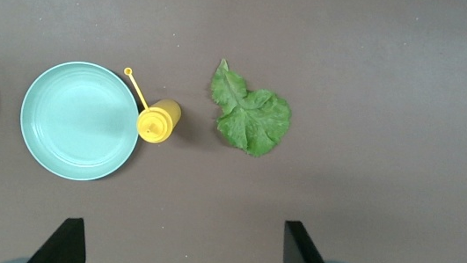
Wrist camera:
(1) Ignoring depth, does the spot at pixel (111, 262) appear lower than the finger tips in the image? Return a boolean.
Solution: true
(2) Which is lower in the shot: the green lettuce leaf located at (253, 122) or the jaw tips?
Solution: the jaw tips
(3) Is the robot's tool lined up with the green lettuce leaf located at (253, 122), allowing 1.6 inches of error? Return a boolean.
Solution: false
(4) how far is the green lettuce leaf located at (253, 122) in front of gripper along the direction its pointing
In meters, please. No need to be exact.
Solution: 0.41 meters
